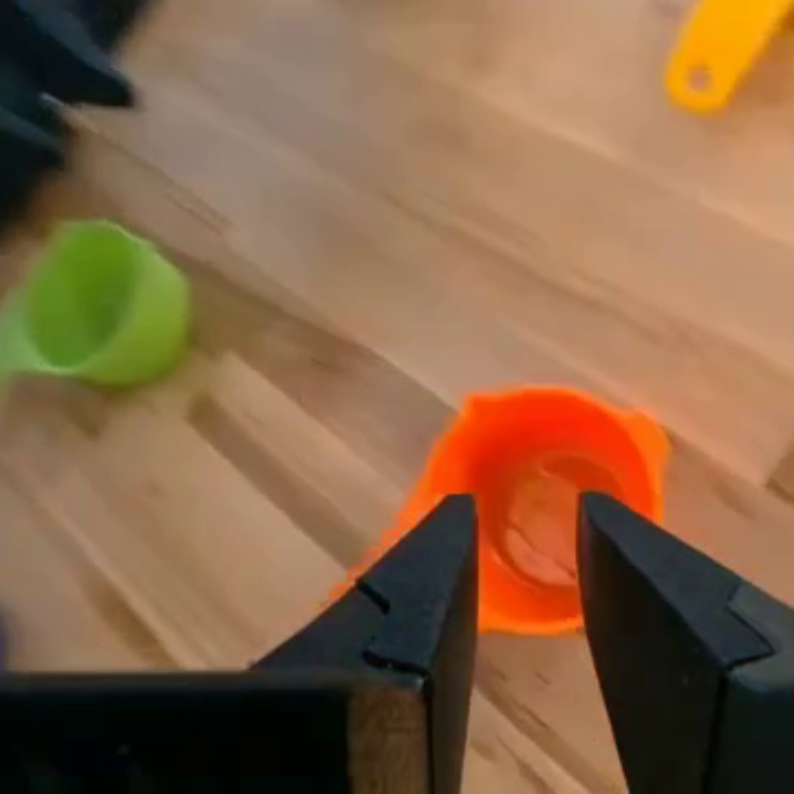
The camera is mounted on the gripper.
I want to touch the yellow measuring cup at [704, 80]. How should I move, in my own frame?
right 8.9 cm, up 7.6 cm and forward 22.9 cm
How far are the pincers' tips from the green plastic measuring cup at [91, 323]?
35.9 cm
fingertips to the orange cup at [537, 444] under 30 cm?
yes
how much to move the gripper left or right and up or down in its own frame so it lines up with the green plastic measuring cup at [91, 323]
left 21.6 cm and down 4.2 cm
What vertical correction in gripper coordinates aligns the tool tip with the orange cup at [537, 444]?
down 6.0 cm
